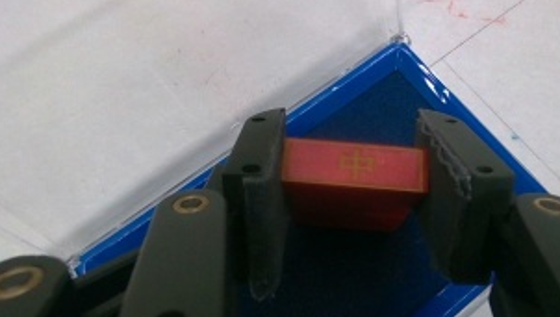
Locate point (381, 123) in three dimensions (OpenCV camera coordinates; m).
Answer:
(0.035, -0.012, 0.136)

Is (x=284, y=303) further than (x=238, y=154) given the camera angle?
Yes

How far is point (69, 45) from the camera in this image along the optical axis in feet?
0.58

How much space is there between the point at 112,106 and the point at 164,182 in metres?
0.04

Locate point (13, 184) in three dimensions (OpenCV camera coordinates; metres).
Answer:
(-0.096, 0.010, 0.157)

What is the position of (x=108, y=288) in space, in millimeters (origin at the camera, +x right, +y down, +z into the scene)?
(-30, 23, 73)

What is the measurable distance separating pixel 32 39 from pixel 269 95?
10.2cm

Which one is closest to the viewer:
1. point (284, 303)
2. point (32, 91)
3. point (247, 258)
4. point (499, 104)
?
point (247, 258)

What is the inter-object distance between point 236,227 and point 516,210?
54mm

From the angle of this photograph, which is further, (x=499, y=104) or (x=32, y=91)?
(x=32, y=91)

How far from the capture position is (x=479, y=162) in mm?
77

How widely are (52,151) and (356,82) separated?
116mm

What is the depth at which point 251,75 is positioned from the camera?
0.539 ft

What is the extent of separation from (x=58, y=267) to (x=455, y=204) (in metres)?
0.07

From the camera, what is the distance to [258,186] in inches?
3.06

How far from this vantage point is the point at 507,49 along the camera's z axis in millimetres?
158

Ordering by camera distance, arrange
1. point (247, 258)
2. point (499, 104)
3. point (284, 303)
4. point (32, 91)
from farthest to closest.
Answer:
point (32, 91)
point (499, 104)
point (284, 303)
point (247, 258)

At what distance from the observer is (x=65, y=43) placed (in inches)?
6.97

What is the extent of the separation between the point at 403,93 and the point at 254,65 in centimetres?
6.1

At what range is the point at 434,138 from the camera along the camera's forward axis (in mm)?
91

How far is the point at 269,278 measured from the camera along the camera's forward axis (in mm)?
86

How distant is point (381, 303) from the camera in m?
0.12
